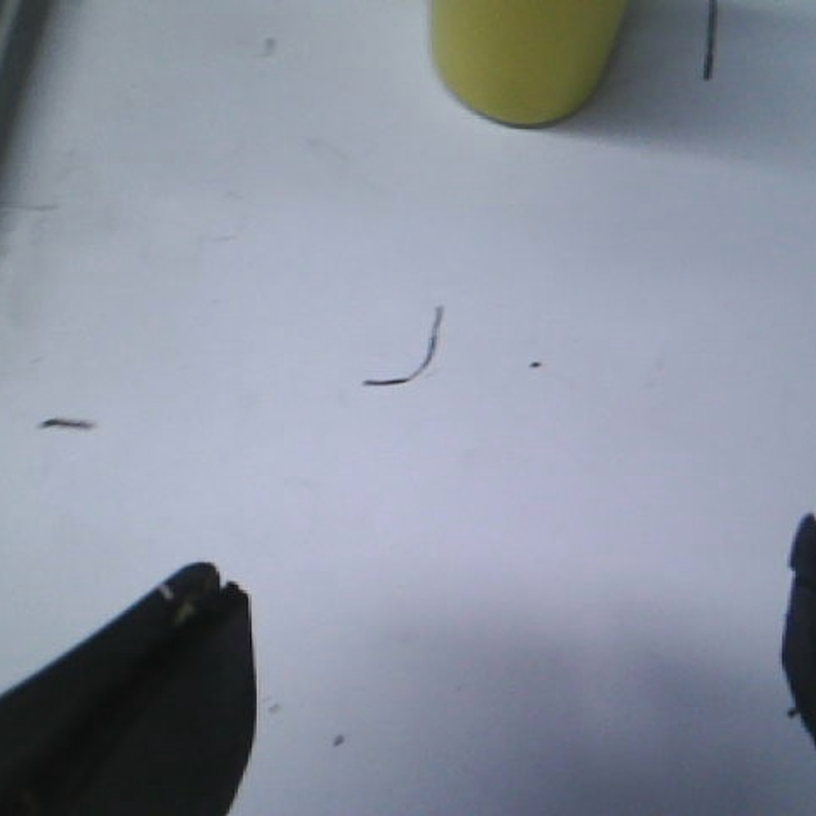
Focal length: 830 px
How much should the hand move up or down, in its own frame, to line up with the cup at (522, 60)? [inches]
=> Go 2.9 inches up.
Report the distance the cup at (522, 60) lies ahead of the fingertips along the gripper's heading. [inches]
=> Estimated 7.0 inches.
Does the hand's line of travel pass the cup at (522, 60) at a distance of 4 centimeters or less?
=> nope
